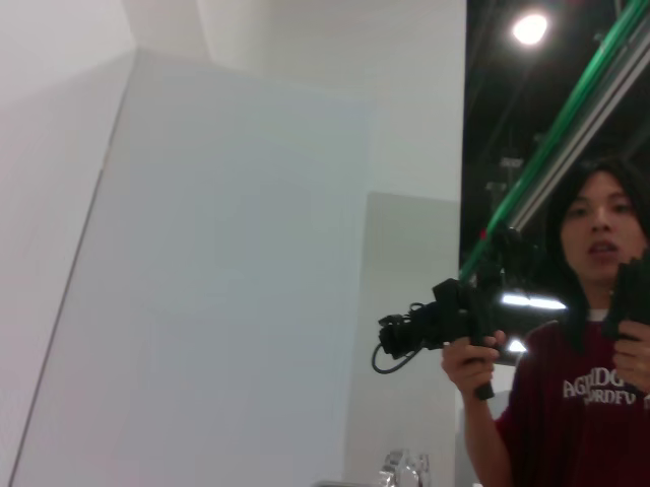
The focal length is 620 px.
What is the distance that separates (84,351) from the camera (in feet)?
2.61

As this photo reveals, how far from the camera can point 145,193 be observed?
2.973 feet

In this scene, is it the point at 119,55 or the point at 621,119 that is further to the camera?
the point at 621,119

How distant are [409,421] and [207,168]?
1.22 metres

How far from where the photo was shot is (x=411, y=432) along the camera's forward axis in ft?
6.13

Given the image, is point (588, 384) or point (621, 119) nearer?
point (588, 384)

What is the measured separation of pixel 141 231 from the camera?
88.0 cm

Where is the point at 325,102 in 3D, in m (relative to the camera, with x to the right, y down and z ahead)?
(0.012, -0.241, 1.041)

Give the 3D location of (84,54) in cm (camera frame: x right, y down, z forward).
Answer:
(-30.6, -25.2, 81.8)

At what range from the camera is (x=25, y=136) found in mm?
672

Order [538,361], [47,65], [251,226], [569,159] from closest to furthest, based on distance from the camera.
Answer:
1. [47,65]
2. [251,226]
3. [538,361]
4. [569,159]

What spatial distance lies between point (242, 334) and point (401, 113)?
5.547 feet

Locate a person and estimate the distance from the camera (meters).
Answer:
(588, 386), 1.017 meters

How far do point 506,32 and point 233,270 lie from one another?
3779 mm

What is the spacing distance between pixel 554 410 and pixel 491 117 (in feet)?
13.54

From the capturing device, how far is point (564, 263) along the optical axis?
113.6 centimetres

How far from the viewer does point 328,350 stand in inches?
33.73

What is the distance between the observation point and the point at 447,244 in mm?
2150
